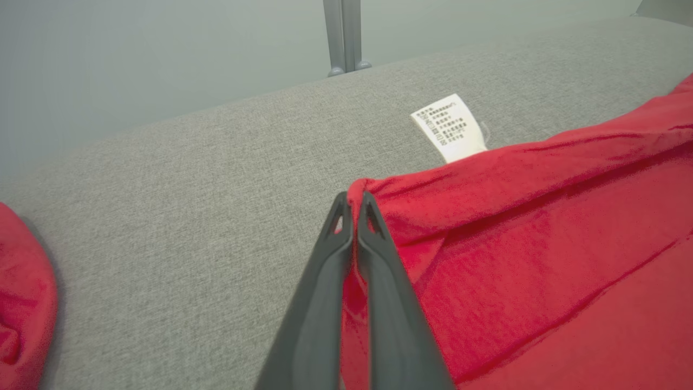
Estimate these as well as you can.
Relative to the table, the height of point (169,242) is 0.0 cm.
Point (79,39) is 3.2 cm above the table.
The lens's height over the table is 13.1 cm.
